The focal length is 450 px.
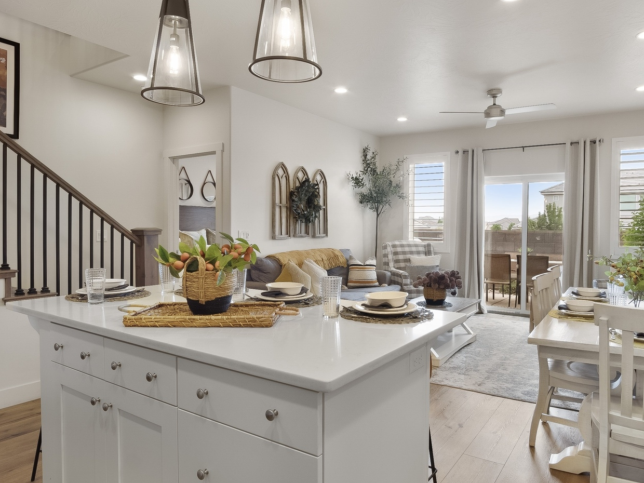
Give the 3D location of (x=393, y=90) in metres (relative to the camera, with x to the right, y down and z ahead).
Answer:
(0.77, -1.60, 4.71)

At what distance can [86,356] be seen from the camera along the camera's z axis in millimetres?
1763

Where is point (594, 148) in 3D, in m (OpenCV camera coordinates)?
(3.51, -1.19, 5.56)

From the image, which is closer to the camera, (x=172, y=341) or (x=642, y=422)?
(x=172, y=341)

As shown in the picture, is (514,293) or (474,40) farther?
(514,293)

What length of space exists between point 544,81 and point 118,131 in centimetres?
440

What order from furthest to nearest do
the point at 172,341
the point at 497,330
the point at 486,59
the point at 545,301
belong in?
1. the point at 497,330
2. the point at 486,59
3. the point at 545,301
4. the point at 172,341

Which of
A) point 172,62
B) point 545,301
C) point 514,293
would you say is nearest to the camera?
point 172,62

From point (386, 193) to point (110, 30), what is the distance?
4335 millimetres

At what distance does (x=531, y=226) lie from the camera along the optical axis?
623 centimetres

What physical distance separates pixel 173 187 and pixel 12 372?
2539 mm

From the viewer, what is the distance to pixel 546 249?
6103 mm

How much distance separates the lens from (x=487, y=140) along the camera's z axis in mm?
6413

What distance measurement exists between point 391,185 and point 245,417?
5.93 metres

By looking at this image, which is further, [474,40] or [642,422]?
[474,40]

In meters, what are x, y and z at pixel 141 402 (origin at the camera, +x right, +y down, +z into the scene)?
(-0.59, 0.53, 1.55)

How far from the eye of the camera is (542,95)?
477 centimetres

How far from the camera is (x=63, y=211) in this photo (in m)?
4.43

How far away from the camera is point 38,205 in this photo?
14.0ft

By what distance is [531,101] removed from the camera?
5014mm

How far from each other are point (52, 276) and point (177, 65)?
3416 mm

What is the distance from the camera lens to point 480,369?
153 inches

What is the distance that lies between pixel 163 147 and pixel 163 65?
12.8 ft
